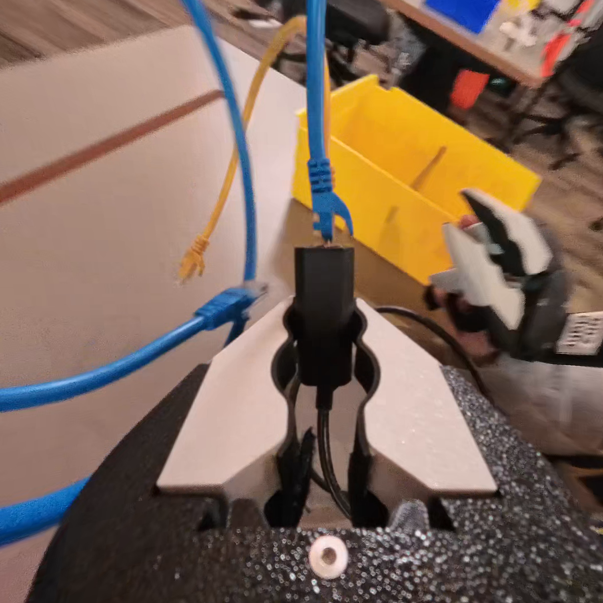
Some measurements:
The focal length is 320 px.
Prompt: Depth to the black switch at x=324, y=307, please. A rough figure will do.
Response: The black switch at x=324, y=307 lies at roughly 11 cm from the camera.

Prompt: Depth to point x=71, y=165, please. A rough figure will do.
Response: Point x=71, y=165 lies at roughly 39 cm from the camera.

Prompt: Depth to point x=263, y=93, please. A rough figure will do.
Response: Point x=263, y=93 lies at roughly 60 cm from the camera.

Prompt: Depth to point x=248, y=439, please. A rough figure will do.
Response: Point x=248, y=439 lies at roughly 7 cm from the camera.

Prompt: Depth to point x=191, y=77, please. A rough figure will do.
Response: Point x=191, y=77 lies at roughly 56 cm from the camera.

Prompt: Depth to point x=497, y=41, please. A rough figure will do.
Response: Point x=497, y=41 lies at roughly 145 cm from the camera.

